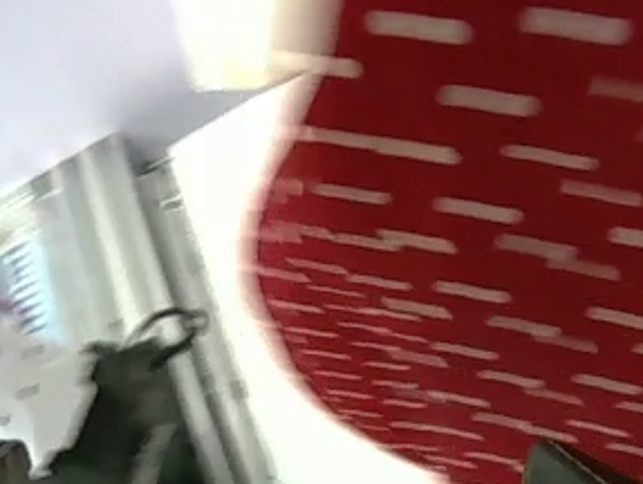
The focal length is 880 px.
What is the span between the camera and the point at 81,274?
26.22 inches

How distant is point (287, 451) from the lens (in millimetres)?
530

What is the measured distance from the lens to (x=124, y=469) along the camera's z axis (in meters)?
0.44

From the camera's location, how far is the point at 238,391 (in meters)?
0.56

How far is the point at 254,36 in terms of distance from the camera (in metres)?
0.29

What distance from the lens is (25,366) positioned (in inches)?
15.35

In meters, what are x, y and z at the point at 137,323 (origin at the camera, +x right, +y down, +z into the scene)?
(-0.131, 0.059, 0.622)

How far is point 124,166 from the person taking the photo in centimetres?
71.0

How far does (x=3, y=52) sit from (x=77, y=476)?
34.6 centimetres

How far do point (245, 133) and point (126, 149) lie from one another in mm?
110

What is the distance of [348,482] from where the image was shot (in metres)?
0.51

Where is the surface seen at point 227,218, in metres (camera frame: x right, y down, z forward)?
(-0.069, -0.016, 0.645)

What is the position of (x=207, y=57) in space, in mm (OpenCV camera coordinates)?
(-38, -61, 300)

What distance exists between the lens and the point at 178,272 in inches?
25.16

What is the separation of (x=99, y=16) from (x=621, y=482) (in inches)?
23.41
